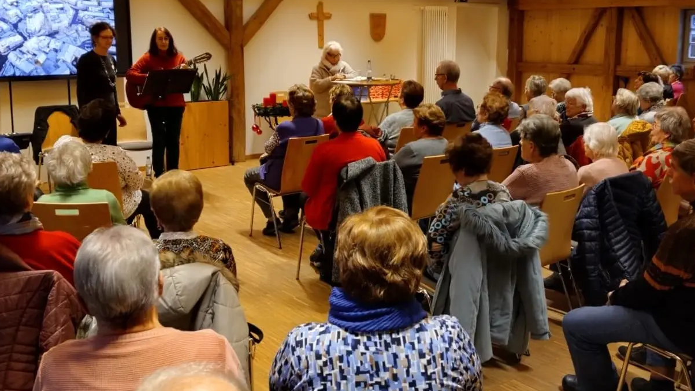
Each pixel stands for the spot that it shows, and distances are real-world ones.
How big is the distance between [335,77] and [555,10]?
17.0ft

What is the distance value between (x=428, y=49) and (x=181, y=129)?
436 cm

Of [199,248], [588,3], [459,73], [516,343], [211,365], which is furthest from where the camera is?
[588,3]

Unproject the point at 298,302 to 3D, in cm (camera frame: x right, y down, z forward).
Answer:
(-29, 63, 451)

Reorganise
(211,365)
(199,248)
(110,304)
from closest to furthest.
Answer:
(211,365) < (110,304) < (199,248)

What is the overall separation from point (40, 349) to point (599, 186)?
2611 mm

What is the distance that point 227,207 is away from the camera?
6.92 meters

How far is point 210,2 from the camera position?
362 inches

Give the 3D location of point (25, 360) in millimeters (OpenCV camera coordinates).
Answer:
(-957, 490, 2288)

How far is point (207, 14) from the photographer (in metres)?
9.03

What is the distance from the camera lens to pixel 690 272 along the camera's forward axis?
2.62 metres

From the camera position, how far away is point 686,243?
2.60 meters

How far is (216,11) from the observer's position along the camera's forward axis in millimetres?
9260

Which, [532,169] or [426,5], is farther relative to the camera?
[426,5]

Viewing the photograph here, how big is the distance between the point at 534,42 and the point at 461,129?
6272mm

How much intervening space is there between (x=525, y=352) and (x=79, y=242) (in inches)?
83.8

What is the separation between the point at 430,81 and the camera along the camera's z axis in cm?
1167

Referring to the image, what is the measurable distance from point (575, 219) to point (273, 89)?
6.66 meters

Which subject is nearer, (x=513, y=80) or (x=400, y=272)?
(x=400, y=272)

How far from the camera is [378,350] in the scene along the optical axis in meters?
1.83

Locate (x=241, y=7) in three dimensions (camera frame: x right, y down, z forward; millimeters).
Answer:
(-1298, -2309, 9281)

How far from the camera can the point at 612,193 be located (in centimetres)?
367

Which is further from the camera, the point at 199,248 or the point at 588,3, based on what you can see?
the point at 588,3
